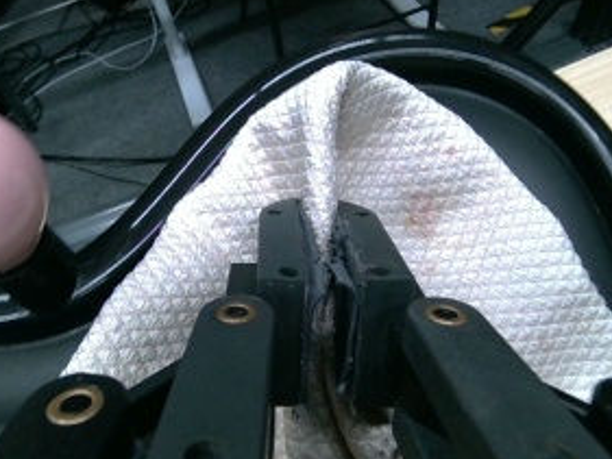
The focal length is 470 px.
Q1. am i right that pixel (377,7) is further from camera than the cloth at (486,227)
A1. yes

Q2. Next: pixel (351,214) or pixel (49,112), which is closer to the camera?
A2. pixel (351,214)

Q3. What is the distance between the camera and pixel (419,362)? Use cm. A rough figure will do.
A3. 7 centimeters

Q4. Compute the depth of pixel (199,344) in camera coordinates. Use cm. A rough figure will do.
A4. 6 centimeters

Q5. Quick one: depth of pixel (105,48)? Use cm. A rough figure will do.
A5. 166 centimeters

Q6. How far is pixel (199,25) from where the picture was taken? Use cm. A rough figure will do.
A6. 165 centimeters

